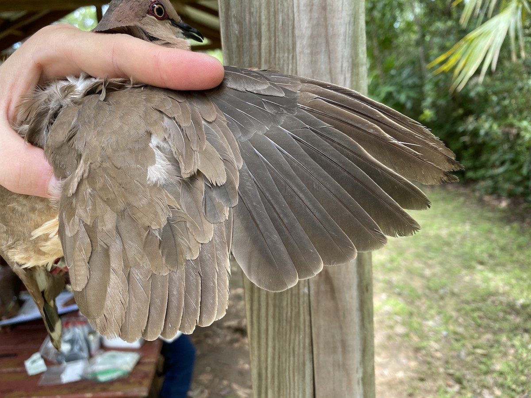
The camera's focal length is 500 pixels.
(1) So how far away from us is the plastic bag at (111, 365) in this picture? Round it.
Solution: Approximately 126 centimetres.
